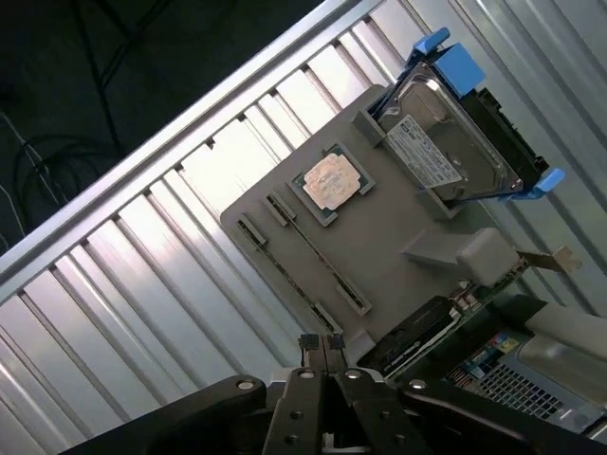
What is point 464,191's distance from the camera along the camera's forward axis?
11.38 inches

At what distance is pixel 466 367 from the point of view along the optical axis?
0.35m

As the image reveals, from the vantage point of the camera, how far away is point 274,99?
371mm

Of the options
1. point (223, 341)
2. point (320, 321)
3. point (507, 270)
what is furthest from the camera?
point (223, 341)

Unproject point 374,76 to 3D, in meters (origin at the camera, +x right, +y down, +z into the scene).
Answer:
(0.071, -0.155, 0.369)

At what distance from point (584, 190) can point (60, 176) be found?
1.34m

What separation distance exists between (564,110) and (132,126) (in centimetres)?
113.3

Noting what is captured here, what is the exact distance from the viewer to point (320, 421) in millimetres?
82

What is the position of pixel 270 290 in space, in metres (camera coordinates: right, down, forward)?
(-0.031, 0.058, 0.370)

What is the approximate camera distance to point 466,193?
11.39 inches

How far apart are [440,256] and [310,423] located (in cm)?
22.8

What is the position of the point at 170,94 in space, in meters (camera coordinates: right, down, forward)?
(-0.412, -0.430, 1.157)

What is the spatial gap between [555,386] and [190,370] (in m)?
0.31

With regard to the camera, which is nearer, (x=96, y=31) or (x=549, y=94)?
(x=549, y=94)

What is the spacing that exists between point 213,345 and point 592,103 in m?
0.46

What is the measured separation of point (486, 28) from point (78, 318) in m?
0.50

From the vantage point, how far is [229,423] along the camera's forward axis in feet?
0.31

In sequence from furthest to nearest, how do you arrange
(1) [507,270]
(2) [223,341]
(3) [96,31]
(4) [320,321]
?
(3) [96,31]
(2) [223,341]
(4) [320,321]
(1) [507,270]

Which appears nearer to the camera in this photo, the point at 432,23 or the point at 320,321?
the point at 320,321

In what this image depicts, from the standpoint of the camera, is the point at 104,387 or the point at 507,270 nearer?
the point at 507,270

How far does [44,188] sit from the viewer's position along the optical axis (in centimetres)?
118.4

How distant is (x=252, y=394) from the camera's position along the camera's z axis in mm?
97

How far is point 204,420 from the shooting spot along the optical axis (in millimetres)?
88
